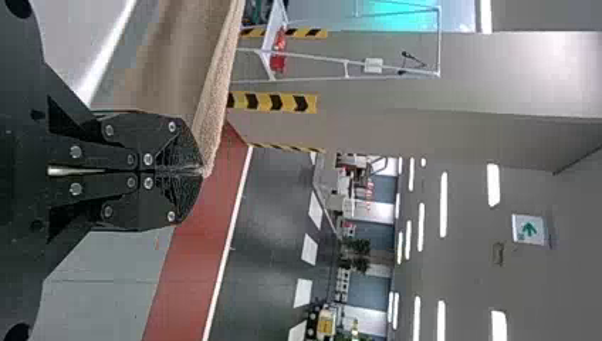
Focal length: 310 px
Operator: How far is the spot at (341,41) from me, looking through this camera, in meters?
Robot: 2.33 m
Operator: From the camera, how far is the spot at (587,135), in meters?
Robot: 1.94 m
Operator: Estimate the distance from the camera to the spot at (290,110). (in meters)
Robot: 2.24 m
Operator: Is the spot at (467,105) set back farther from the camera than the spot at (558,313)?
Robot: no
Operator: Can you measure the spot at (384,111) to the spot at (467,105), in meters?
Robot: 0.52 m
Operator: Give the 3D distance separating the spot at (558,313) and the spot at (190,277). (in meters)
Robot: 2.76 m
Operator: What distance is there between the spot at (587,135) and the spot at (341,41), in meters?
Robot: 1.74 m
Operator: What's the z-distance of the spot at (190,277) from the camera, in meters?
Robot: 2.29 m
